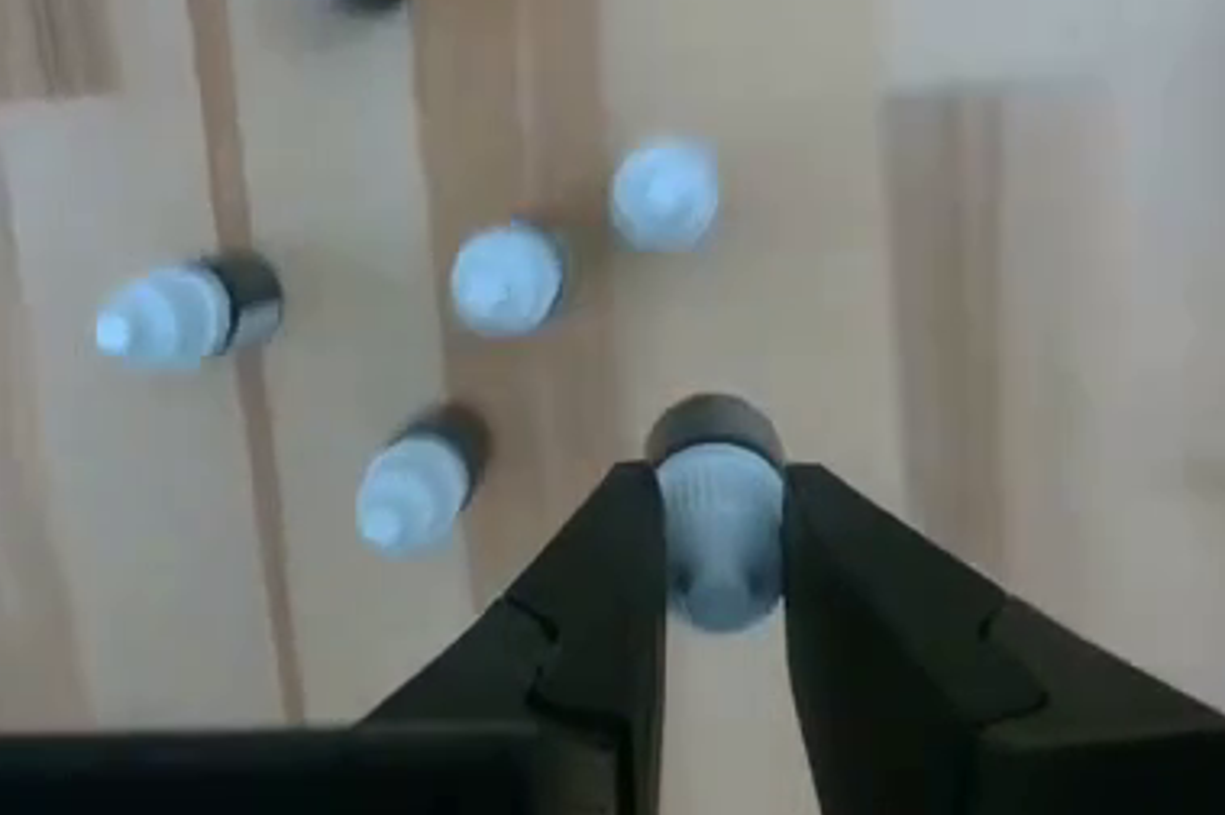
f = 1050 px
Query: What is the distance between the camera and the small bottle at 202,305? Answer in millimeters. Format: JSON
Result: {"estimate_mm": 182}
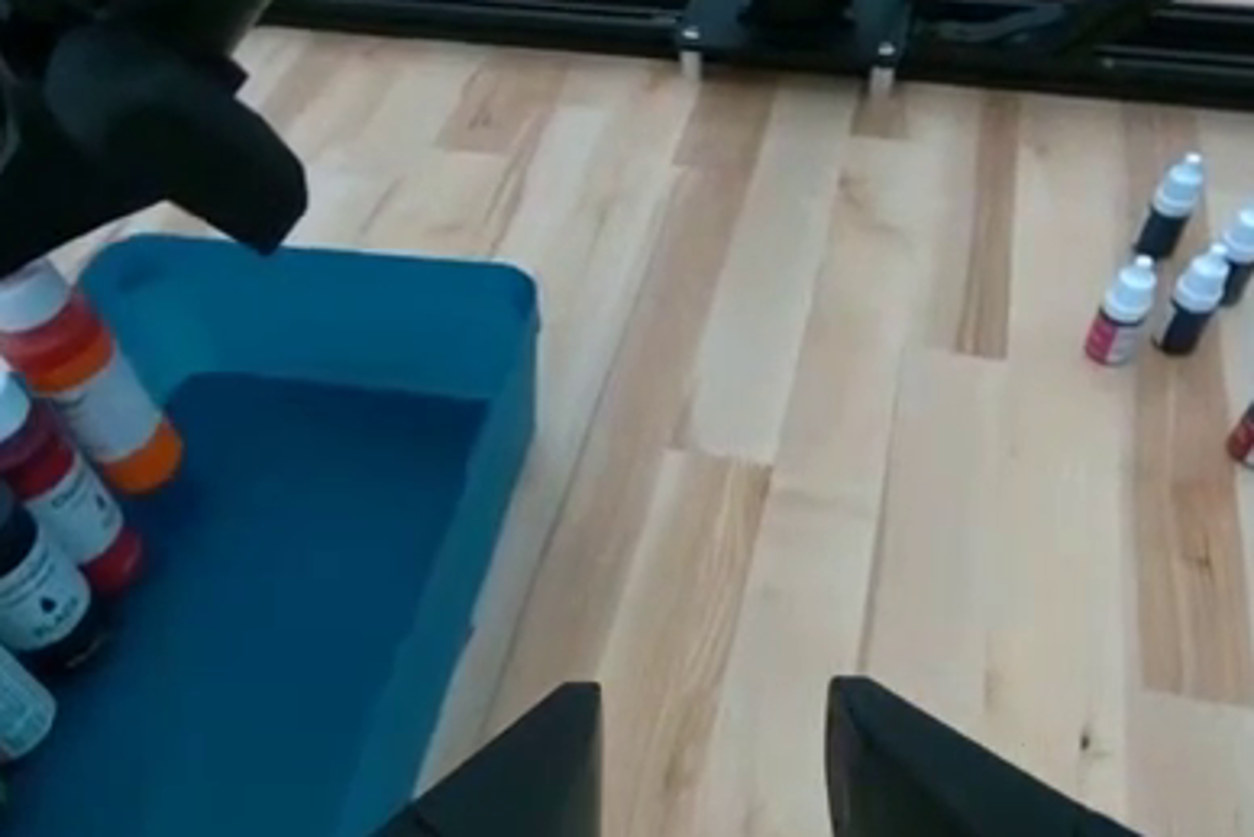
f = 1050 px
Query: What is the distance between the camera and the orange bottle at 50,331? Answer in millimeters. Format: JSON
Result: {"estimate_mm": 343}
